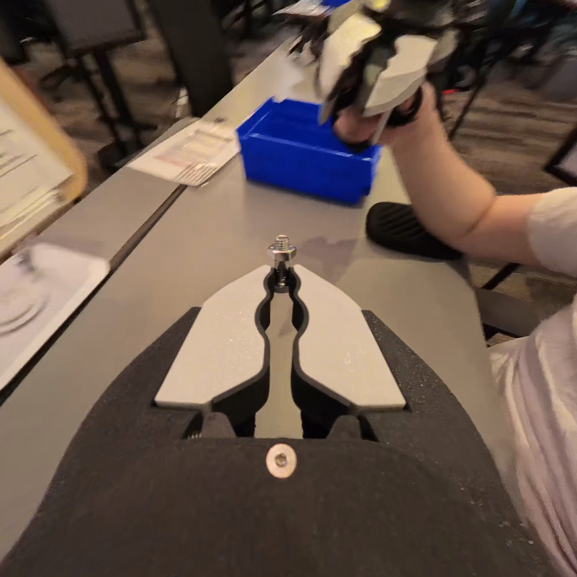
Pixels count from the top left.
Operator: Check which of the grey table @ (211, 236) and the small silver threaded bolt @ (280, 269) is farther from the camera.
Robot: Farther: the grey table
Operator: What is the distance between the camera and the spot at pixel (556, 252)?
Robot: Approximately 31.2cm.
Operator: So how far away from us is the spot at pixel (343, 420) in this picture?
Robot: Around 6.1cm.
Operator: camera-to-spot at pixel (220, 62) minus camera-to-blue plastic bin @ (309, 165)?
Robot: 64.9cm more distance.
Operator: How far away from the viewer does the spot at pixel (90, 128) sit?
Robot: The depth is 214.4cm.
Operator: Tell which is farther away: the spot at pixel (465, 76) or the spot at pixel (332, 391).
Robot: The spot at pixel (465, 76).
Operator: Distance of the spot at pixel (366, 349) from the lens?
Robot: Roughly 8.0cm from the viewpoint.
